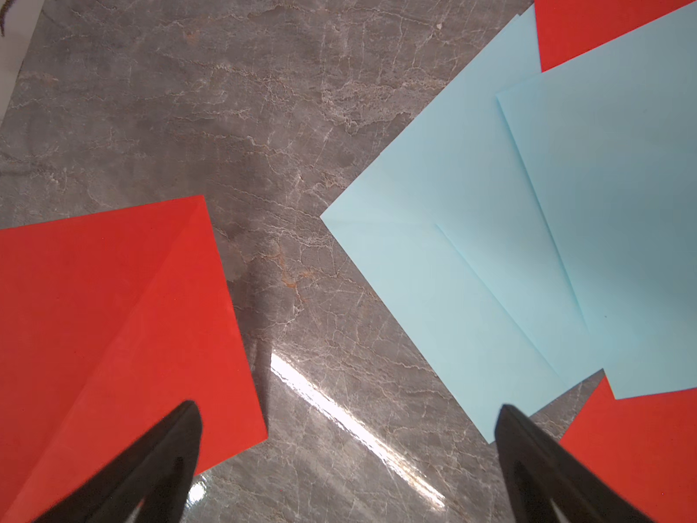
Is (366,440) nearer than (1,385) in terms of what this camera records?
No

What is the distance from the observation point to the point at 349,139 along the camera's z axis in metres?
0.236

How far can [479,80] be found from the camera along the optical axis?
0.677ft

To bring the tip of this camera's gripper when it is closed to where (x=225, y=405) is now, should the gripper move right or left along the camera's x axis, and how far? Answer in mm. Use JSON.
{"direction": "left", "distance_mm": 86}

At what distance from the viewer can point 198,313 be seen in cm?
20.3

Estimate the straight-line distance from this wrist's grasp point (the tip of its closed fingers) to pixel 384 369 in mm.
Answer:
130

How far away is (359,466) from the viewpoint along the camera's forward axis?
0.732 ft

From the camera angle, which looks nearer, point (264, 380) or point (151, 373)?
point (151, 373)

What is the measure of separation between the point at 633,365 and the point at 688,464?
0.052 metres

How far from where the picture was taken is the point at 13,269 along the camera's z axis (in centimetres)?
15.4

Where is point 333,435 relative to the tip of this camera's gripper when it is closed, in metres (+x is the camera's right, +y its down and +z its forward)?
(-0.010, 0.077, 0.134)

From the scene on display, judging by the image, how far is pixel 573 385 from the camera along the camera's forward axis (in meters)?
0.183

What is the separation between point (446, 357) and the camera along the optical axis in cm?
20.7

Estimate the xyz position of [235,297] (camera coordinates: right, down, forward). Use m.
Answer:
(-0.102, 0.029, 0.265)

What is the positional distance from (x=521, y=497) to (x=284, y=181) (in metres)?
0.236

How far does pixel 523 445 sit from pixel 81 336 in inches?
8.56

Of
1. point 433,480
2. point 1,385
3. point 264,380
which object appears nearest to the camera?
point 1,385

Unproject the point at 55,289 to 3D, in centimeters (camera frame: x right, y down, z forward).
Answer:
(-16.4, 1.5, 16.2)

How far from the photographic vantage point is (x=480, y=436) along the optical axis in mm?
199

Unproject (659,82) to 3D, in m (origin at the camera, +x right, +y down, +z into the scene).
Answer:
(0.184, -0.099, 0.174)

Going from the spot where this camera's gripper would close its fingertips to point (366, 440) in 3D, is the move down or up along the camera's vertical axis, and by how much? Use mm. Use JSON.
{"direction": "down", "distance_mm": 76}

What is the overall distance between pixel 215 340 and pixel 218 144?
0.176 m

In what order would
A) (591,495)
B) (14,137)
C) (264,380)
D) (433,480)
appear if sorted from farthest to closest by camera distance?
1. (14,137)
2. (264,380)
3. (433,480)
4. (591,495)

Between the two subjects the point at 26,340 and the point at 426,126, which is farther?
the point at 426,126

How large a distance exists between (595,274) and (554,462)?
0.154 metres

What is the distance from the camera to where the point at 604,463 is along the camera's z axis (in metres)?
0.177

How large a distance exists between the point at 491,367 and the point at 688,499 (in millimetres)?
111
